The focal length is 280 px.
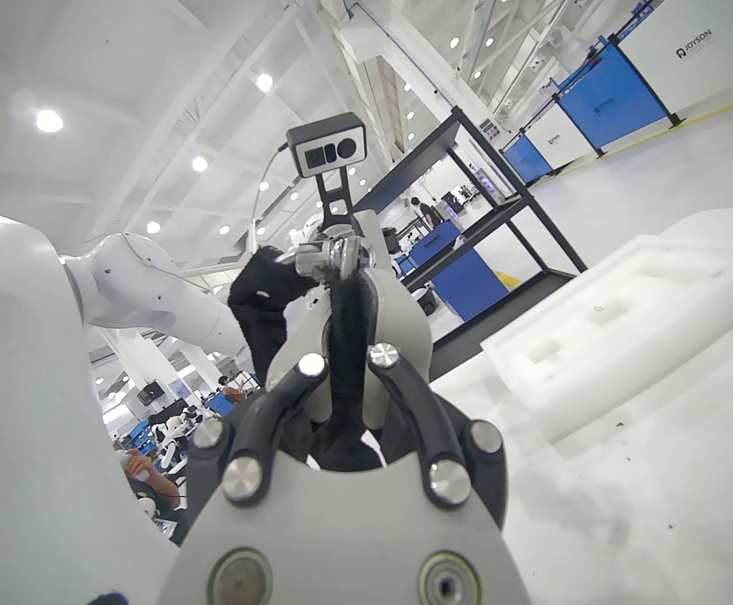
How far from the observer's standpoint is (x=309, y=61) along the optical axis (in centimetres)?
393.2

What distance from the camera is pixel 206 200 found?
4.881 metres

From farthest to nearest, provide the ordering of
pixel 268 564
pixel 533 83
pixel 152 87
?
pixel 533 83
pixel 152 87
pixel 268 564

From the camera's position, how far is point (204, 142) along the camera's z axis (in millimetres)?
3927

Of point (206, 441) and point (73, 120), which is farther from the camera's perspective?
point (73, 120)

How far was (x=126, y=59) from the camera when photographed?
8.377 feet

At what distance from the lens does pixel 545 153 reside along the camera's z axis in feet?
10.822

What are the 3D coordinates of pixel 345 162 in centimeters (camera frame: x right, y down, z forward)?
(-1.4, -11.9, 25.0)

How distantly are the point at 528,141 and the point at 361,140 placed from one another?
432.6 centimetres

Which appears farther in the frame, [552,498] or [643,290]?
[643,290]

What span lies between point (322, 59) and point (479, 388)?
523.6 cm

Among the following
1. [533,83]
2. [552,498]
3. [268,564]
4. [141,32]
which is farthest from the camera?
[533,83]

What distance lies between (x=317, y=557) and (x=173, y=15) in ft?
13.859

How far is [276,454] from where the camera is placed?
0.064m

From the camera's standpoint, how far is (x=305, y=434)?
83mm

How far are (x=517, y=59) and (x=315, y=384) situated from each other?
23.992ft

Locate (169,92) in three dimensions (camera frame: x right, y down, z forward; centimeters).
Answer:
(-228.9, -239.8, 309.4)

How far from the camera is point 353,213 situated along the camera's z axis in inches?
11.10

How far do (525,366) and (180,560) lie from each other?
15.99 inches

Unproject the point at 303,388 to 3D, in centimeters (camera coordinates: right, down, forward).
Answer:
(-1.7, 2.8, 7.9)

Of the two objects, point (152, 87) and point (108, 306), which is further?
point (152, 87)

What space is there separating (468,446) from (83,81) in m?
4.293

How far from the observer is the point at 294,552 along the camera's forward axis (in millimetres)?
46
